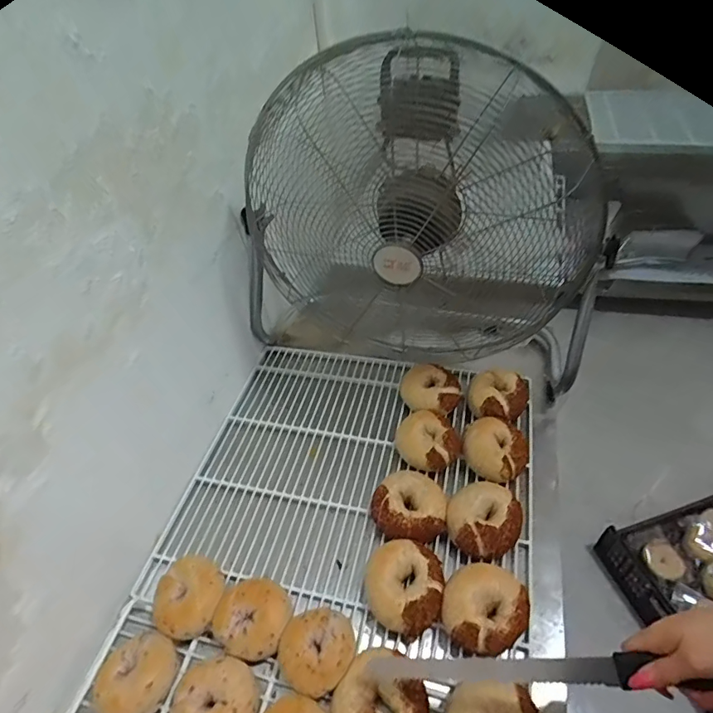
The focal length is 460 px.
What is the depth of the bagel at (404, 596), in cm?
64.6
